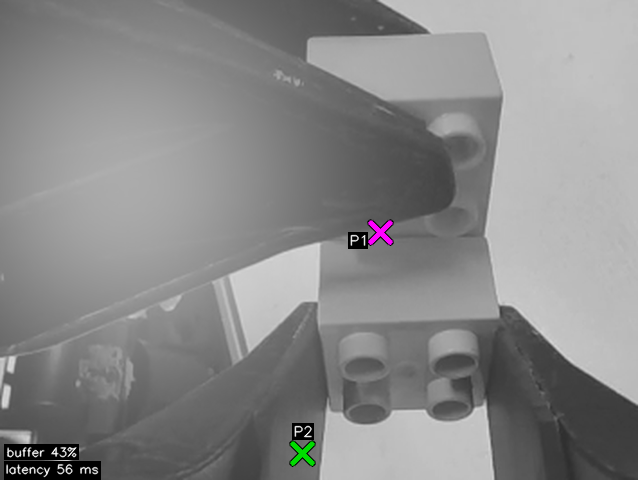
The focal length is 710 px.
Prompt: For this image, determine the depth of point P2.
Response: 4 inches

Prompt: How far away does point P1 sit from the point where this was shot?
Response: 5 inches

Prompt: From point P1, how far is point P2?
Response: 2 inches

